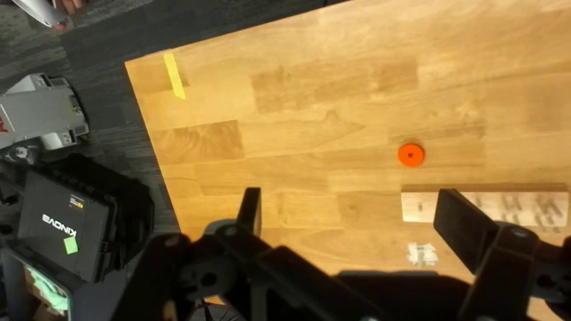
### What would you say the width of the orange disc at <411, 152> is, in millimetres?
To grasp the orange disc at <411, 152>, the gripper must open about 38 mm.

